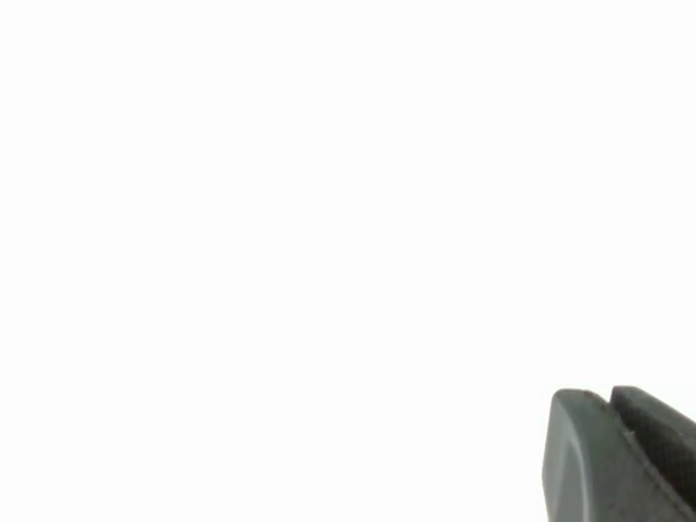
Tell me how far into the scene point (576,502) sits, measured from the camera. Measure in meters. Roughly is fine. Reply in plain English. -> In this image, the depth of point (576,502) is roughly 0.10 m.
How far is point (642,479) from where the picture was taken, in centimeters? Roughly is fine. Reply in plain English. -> Measured from the camera, point (642,479) is 8 cm away.
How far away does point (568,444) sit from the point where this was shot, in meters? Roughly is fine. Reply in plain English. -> Point (568,444) has a depth from the camera of 0.10 m.
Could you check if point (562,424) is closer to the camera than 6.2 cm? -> No
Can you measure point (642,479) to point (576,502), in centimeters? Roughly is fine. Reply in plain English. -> Going straight from point (642,479) to point (576,502) covers 2 cm.
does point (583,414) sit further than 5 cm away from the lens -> Yes
